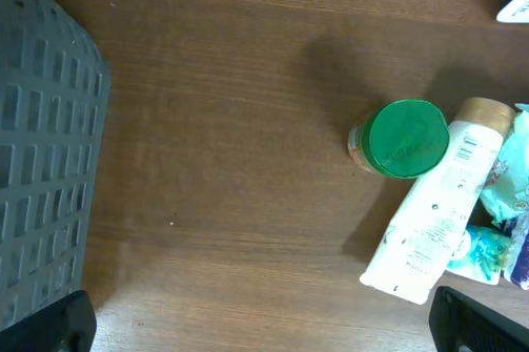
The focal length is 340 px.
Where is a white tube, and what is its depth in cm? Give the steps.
Location: (422, 239)
Endpoints: (392, 293), (496, 102)
Size in pixels = sqrt((496 - 392)**2 + (293 - 102)**2) = 217 px
Physical size ~ 21.0 cm
Distance = focal length * physical size / size in pixels = 340 * 21.0 / 217 = 32.9 cm
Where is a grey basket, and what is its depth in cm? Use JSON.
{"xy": [19, 71], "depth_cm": 21.1}
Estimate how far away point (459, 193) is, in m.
0.326
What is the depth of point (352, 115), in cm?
36.4
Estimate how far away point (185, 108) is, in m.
0.367
